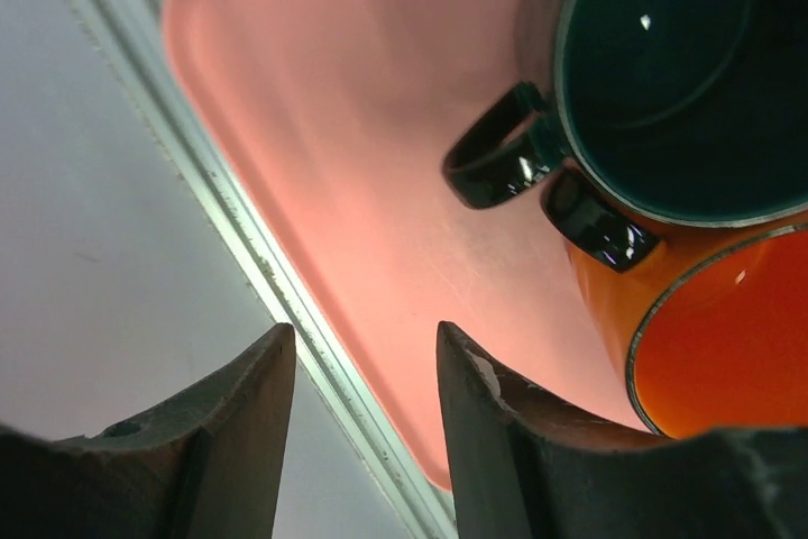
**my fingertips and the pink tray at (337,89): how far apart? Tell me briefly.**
Around 106 millimetres to the pink tray.

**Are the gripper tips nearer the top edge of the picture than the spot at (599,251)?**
No.

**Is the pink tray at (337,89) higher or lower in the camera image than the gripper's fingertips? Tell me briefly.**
In the camera image, the pink tray at (337,89) appears higher than the gripper's fingertips.

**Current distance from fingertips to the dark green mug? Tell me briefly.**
Distance is 151 millimetres.

